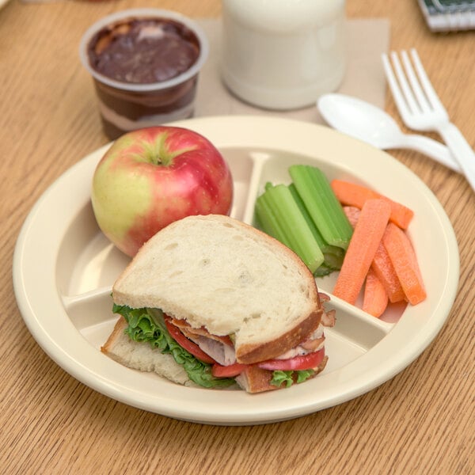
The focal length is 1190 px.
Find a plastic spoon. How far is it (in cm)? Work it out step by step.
Pixel: (378, 127)
Edges: (317, 102), (459, 167)
Size in pixels = sqrt((459 - 317)^2 + (167 - 102)^2) = 156 px
True size: about 10.4 cm
Distance from the camera = focal length * true size / size in pixels = 1190 * 10.4 / 156 = 79.3 cm
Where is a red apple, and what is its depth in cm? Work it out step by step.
Pixel: (157, 183)
Edges: (93, 208), (222, 157)
Size in pixels = sqrt((222 - 93)^2 + (208 - 157)^2) = 139 px
True size: about 7.9 cm
Distance from the camera = focal length * true size / size in pixels = 1190 * 7.9 / 139 = 67.6 cm
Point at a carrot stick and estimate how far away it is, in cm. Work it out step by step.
Pixel: (362, 248)
Edges: (343, 299), (381, 199)
Size in pixels = sqrt((381 - 343)^2 + (299 - 199)^2) = 107 px
True size: about 6.1 cm
Distance from the camera = focal length * true size / size in pixels = 1190 * 6.1 / 107 = 67.8 cm
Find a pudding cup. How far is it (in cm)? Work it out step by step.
Pixel: (144, 95)
Edges: (111, 138), (177, 13)
Size in pixels = sqrt((177 - 111)^2 + (138 - 13)^2) = 141 px
True size: about 9.1 cm
Distance from the camera = focal length * true size / size in pixels = 1190 * 9.1 / 141 = 76.8 cm
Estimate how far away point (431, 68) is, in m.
0.852
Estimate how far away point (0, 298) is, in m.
0.692
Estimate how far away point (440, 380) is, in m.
0.645
